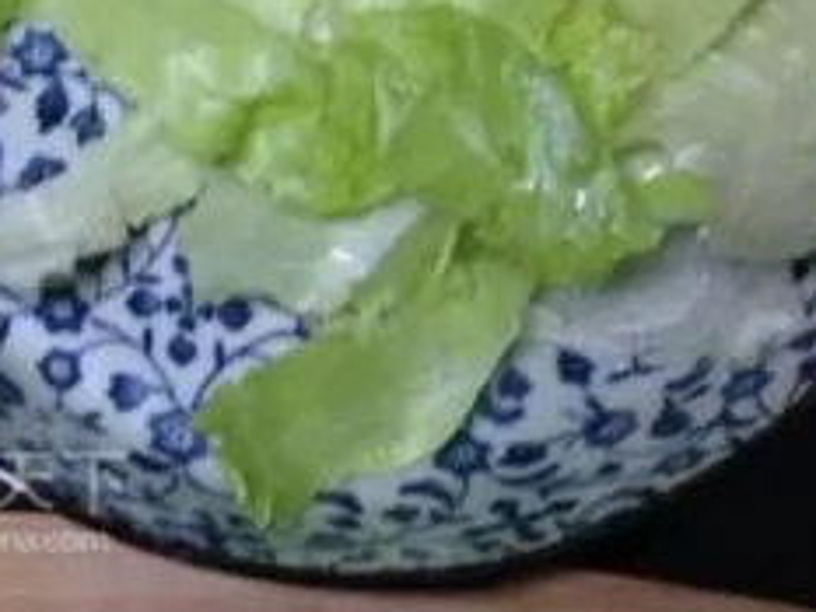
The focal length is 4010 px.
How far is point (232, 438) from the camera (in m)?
0.65
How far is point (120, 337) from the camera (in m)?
0.69
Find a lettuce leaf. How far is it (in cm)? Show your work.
Position in the image: (365, 389)
Edges: (229, 477), (530, 285)
Size in pixels = sqrt((530 - 229)^2 + (477 - 285)^2) = 357 px
Physical size: about 5.9 cm
Distance from the camera = focal length * physical size / size in pixels = 4010 * 5.9 / 357 = 66.3 cm
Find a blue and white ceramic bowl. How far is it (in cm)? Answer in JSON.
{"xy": [138, 306], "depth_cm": 68.9}
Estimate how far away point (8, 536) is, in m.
0.66
